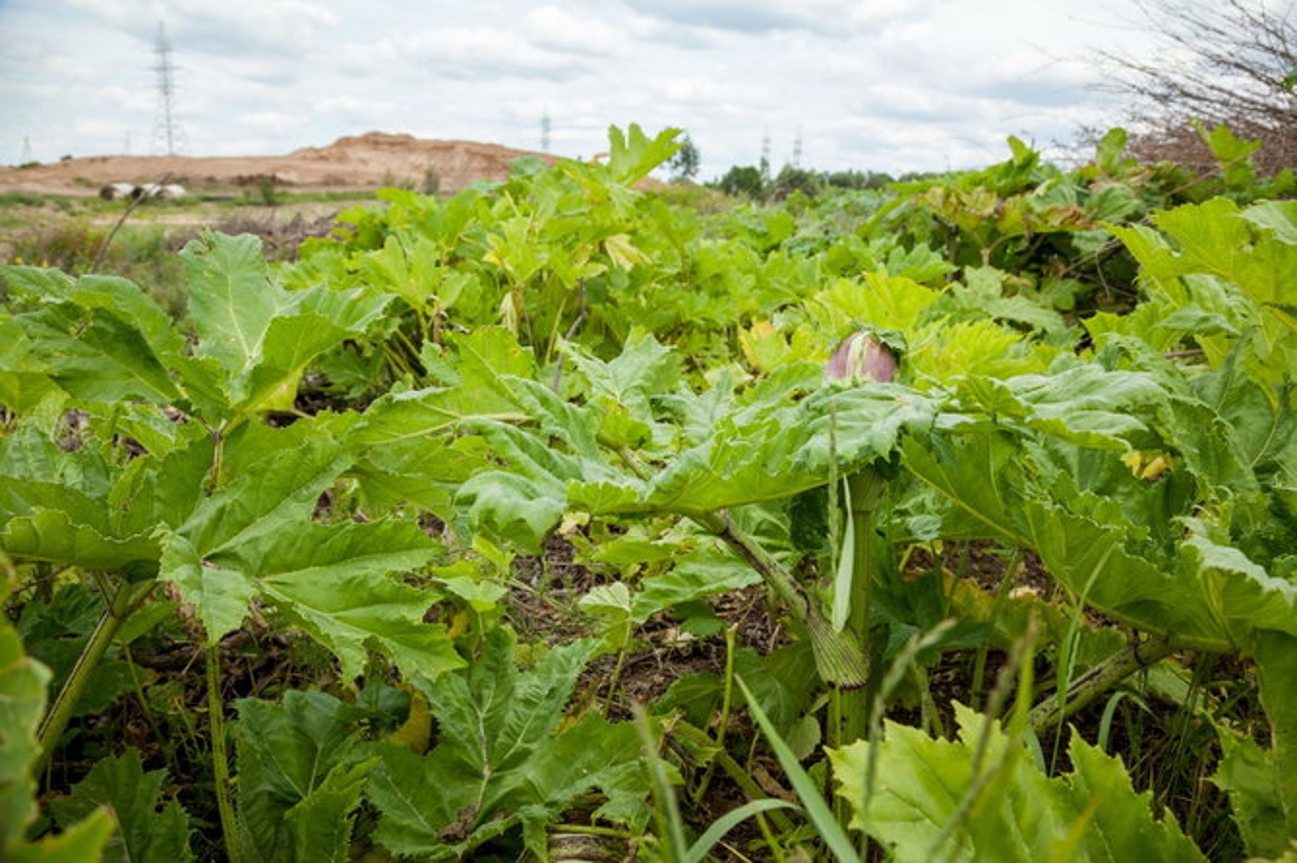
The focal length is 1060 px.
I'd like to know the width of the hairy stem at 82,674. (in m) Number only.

0.03

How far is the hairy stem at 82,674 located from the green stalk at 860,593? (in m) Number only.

1.06

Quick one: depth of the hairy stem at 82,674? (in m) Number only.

1.41

